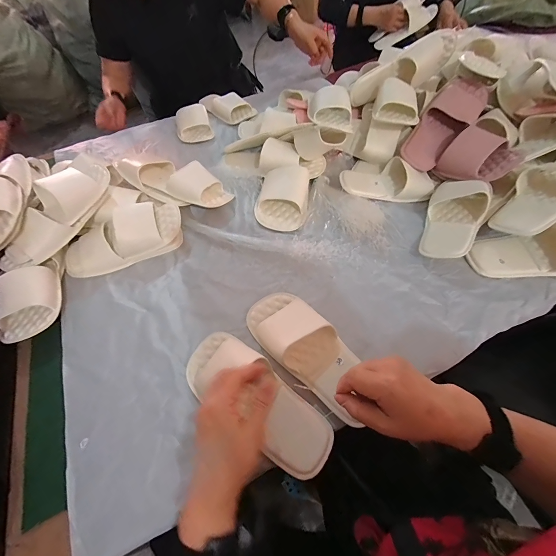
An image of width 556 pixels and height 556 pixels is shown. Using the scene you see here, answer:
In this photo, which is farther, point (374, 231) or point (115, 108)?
point (115, 108)

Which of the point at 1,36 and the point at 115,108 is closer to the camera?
the point at 115,108

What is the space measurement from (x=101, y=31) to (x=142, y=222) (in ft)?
2.769

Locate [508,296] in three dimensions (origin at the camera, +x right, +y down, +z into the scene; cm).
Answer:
(37.8, 3.1, 46.8)

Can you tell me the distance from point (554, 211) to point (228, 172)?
63.1 centimetres

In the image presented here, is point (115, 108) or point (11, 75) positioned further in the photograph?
point (11, 75)

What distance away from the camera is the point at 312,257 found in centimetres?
51.7

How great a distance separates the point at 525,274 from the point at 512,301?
0.058 metres

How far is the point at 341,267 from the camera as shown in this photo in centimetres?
51.1

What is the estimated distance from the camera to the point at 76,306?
1.657 ft

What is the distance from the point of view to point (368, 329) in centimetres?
44.3

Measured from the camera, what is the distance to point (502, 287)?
1.562ft

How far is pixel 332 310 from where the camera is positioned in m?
0.463

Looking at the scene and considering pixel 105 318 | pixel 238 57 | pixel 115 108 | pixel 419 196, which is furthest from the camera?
pixel 238 57

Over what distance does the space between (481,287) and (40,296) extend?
73.2cm

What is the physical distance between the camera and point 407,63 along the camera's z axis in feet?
2.040

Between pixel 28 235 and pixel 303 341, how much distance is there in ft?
1.669

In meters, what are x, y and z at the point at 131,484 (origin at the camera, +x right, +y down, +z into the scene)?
(-0.178, 0.251, 0.347)

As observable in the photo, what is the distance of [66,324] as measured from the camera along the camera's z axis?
1.593ft

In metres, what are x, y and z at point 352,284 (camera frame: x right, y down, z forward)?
(0.128, 0.012, 0.493)

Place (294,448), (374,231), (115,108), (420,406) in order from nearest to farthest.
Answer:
1. (420,406)
2. (294,448)
3. (374,231)
4. (115,108)

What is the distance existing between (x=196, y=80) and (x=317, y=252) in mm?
902

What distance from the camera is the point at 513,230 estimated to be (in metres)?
0.464
